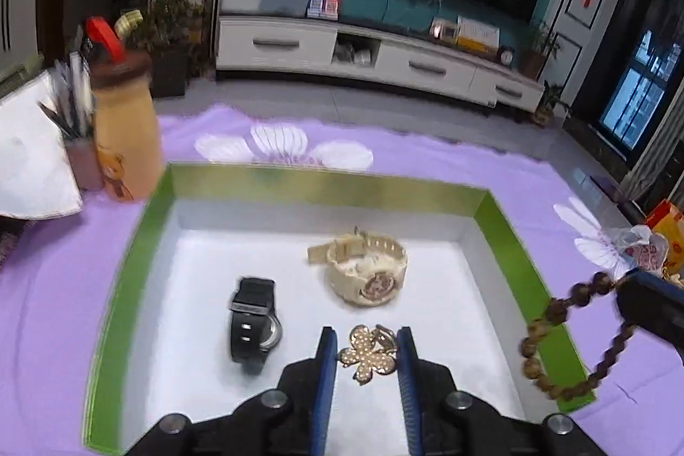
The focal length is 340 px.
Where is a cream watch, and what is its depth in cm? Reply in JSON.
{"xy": [367, 269], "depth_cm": 23.9}
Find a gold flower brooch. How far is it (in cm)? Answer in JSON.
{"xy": [369, 357], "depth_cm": 11.8}
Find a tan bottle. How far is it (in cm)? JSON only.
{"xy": [125, 133], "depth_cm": 23.1}
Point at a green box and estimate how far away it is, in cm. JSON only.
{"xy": [120, 286], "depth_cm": 14.6}
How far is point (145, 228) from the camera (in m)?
0.18
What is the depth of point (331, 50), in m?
1.51
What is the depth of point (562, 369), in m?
0.19
